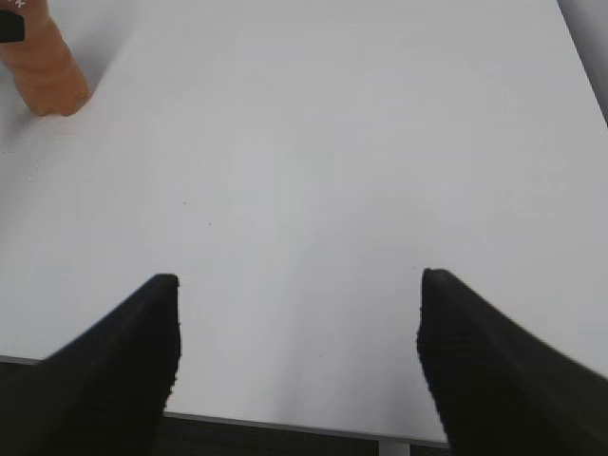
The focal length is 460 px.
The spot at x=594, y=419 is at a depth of 0.062 m.
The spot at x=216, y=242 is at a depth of 0.386 m.
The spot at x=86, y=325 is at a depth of 0.343 m.
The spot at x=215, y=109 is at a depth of 0.480 m.
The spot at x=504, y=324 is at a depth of 0.091 m.
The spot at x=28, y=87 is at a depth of 0.420 m.
